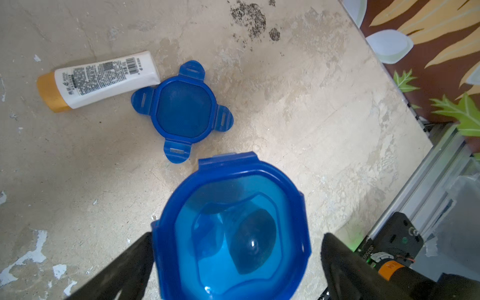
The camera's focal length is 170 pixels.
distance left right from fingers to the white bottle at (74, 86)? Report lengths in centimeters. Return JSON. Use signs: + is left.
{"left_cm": 18}
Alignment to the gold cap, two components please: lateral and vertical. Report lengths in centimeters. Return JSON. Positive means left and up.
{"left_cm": 20, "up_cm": 6}
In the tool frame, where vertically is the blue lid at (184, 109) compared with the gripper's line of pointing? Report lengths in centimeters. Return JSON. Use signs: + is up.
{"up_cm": 3}
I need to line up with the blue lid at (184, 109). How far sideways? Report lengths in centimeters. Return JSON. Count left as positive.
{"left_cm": 7}
